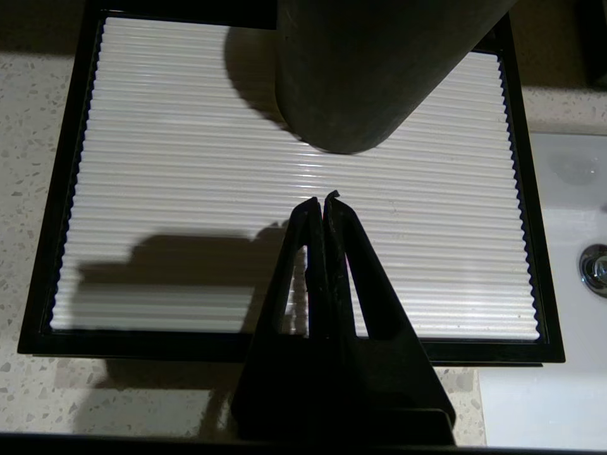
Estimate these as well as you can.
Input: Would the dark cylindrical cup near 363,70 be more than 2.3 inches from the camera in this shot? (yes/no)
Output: Yes.
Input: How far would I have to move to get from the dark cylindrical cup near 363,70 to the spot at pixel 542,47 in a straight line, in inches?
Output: Measured point to point, the dark cylindrical cup near 363,70 and the spot at pixel 542,47 are 9.9 inches apart.
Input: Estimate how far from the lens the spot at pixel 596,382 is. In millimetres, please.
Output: Seen from the camera, the spot at pixel 596,382 lies at a depth of 373 millimetres.
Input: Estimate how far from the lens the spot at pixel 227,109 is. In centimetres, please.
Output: The distance from the camera to the spot at pixel 227,109 is 18.9 centimetres.
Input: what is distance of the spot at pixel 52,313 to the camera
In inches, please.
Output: Looking through the camera, the spot at pixel 52,313 is about 5.8 inches away.
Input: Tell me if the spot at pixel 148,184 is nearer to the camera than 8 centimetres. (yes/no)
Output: No.
